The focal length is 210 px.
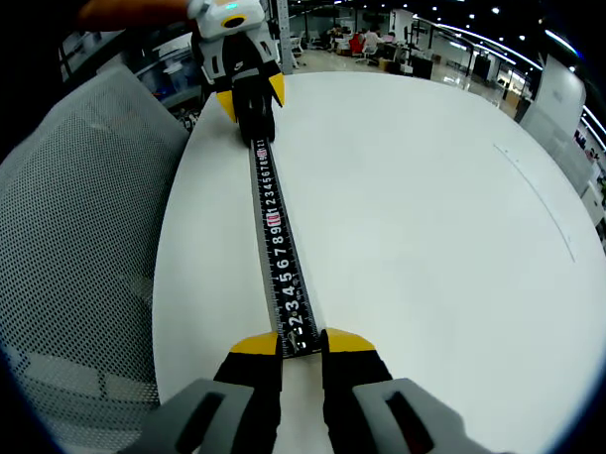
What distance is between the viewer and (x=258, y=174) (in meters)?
0.206

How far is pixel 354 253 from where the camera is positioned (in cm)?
15.7

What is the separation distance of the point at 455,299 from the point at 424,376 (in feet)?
0.213

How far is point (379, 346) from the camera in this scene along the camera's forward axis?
0.377 ft

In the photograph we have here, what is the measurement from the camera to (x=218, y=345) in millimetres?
120

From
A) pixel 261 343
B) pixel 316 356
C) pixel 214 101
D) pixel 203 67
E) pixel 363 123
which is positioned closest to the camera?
pixel 261 343

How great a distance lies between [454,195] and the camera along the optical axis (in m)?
0.189

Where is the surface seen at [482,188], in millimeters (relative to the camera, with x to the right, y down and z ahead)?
(235, -53, 197)

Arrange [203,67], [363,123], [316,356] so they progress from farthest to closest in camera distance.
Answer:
[363,123] > [203,67] > [316,356]

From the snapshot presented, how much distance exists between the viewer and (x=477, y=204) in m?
0.181

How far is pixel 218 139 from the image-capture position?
11.04 inches

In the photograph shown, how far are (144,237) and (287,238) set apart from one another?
17.5 centimetres

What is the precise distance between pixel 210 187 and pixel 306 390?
0.210 metres

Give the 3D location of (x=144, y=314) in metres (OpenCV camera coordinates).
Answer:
(-0.151, 0.081, 0.143)

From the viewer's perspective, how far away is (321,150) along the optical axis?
23.9 centimetres

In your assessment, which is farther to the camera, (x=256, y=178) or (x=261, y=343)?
(x=256, y=178)

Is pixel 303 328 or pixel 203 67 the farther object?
pixel 203 67

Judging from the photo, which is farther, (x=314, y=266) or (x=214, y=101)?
(x=214, y=101)

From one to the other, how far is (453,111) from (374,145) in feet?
1.155

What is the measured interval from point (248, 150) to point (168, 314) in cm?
21.0

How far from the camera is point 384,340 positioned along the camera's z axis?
11.7 cm

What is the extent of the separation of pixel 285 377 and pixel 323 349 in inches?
1.59

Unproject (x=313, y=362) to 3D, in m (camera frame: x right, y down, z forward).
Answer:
(0.007, 0.084, 0.110)
